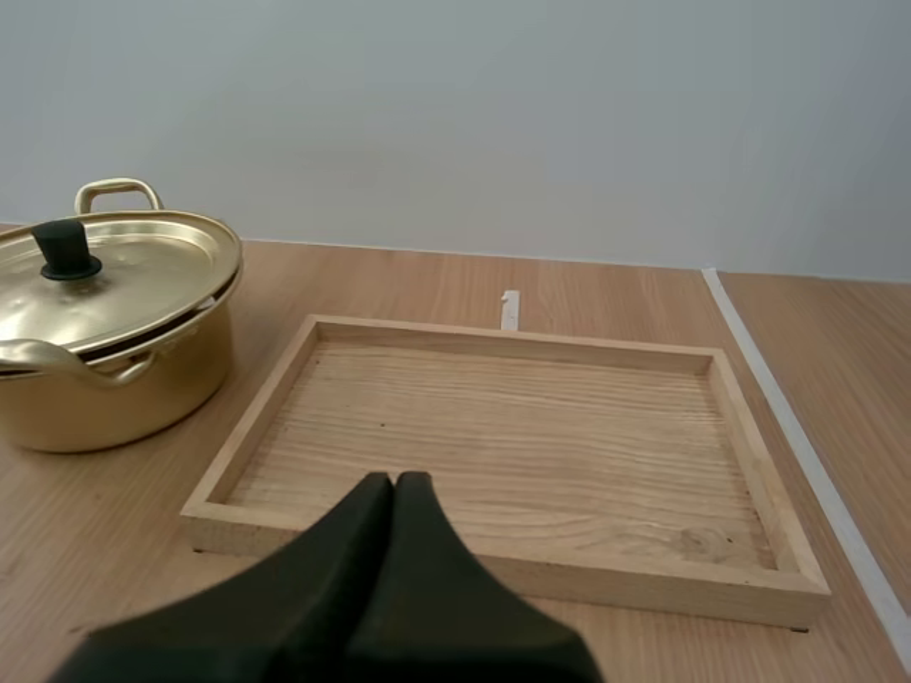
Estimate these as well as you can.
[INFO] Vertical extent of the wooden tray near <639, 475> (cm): 2.4
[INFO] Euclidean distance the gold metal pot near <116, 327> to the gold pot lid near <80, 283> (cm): 4.7
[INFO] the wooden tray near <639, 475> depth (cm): 27.1
